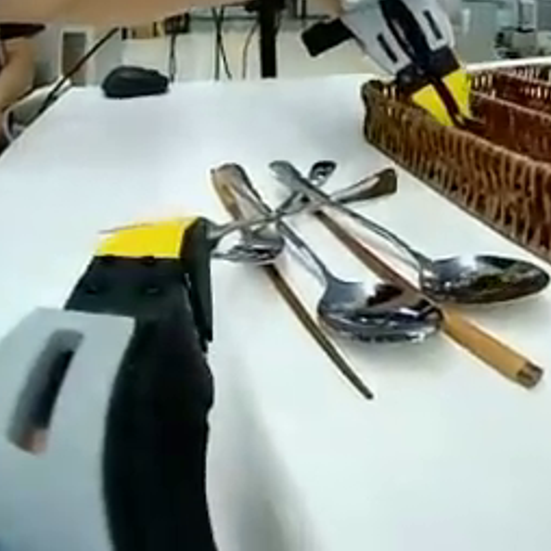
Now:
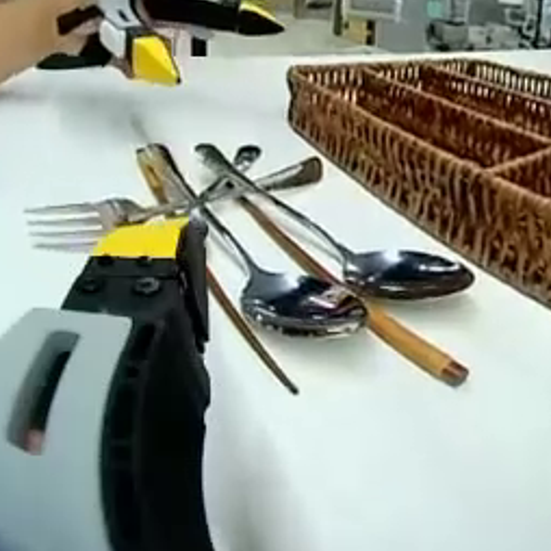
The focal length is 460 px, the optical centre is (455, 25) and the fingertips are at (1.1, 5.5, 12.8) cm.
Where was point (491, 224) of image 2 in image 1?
out of view
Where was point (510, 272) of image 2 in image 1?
out of view
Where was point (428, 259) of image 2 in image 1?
[504, 262]
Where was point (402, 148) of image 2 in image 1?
[477, 154]
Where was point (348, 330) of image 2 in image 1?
[422, 335]
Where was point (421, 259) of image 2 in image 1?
[498, 262]
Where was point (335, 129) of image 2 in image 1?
[410, 139]
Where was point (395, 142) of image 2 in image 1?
[471, 148]
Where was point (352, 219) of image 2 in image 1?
[428, 226]
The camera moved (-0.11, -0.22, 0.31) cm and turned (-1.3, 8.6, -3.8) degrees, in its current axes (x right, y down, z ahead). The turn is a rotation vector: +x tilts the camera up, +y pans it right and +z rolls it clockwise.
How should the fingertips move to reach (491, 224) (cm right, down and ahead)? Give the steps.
Same point in image 1: out of view, so can't triangulate
Estimated depth ≈ 21.2 cm
Right of the camera ≈ 1.8 cm
Down from the camera ≈ 9.9 cm
From the fingertips = (right, down, depth) - fingertips = (1.8, 9.9, 21.2) - (1.1, 5.5, 12.8) = (0.7, 4.4, 8.4) cm
Between the fingers? no
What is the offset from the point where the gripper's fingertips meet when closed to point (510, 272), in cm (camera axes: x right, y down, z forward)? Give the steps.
Same point in image 1: out of view, so can't triangulate
Estimated depth ≈ 20.1 cm
Right of the camera ≈ 2.7 cm
Down from the camera ≈ 12.1 cm
From the fingertips = (right, down, depth) - fingertips = (2.7, 12.1, 20.1) - (1.1, 5.5, 12.8) = (1.6, 6.6, 7.3) cm
Between the fingers? no
